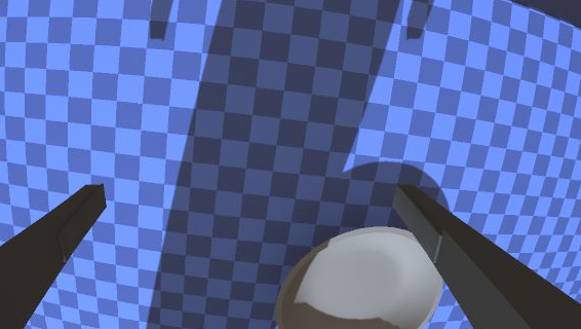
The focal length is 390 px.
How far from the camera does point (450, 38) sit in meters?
0.170

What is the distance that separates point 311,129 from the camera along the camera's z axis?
176 mm

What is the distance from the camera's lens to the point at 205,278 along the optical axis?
7.62 inches

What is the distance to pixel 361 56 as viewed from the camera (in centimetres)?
16.8

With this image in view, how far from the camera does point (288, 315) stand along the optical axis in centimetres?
19.0

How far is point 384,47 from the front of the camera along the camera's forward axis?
168mm

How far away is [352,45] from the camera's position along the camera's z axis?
0.166 m

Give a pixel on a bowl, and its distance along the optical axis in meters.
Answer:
[358,296], 0.202 meters

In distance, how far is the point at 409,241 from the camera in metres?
0.182

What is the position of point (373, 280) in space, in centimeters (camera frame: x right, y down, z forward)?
(4.5, 6.1, 20.0)

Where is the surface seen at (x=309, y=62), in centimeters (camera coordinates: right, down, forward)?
(0.9, -4.4, 16.6)
